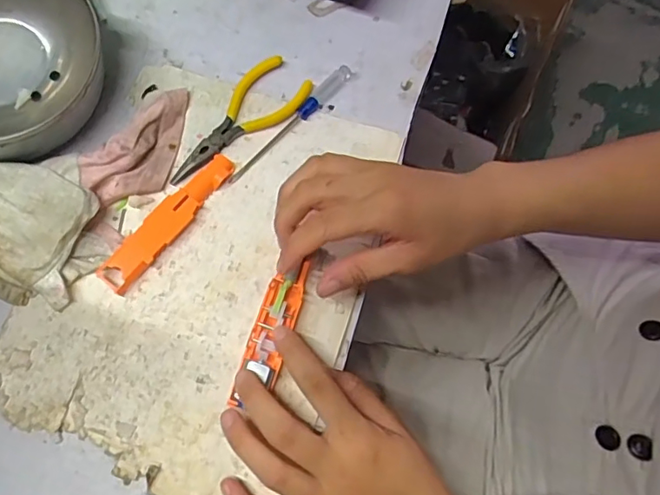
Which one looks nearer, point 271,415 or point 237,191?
point 271,415

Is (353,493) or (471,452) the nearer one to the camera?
(353,493)

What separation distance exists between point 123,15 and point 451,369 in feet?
1.351

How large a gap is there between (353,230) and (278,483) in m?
0.139

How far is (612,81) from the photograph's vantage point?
119.6 centimetres

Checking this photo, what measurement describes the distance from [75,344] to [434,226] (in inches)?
9.27

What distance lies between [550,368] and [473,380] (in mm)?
70

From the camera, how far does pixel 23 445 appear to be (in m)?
0.318

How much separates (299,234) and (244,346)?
0.089 meters

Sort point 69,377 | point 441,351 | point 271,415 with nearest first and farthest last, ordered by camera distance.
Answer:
1. point 271,415
2. point 69,377
3. point 441,351

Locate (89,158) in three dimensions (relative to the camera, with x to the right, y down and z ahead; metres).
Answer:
(-0.168, -0.062, 0.353)

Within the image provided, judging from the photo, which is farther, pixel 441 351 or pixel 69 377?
pixel 441 351

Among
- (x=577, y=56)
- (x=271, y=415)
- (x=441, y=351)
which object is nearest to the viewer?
(x=271, y=415)

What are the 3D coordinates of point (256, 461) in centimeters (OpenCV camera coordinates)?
(-4.1, 11.3, 29.8)

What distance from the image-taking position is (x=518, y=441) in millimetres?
431

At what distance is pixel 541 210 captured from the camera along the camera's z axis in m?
0.344

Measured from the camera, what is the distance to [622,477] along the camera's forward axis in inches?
14.63

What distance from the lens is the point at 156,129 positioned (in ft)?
1.244

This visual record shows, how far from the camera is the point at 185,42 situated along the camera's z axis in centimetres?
41.2

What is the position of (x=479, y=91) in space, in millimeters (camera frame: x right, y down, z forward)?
(264, -283, 993)

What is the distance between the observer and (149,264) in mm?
353

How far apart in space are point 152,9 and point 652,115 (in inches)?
43.50

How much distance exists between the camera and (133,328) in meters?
0.344
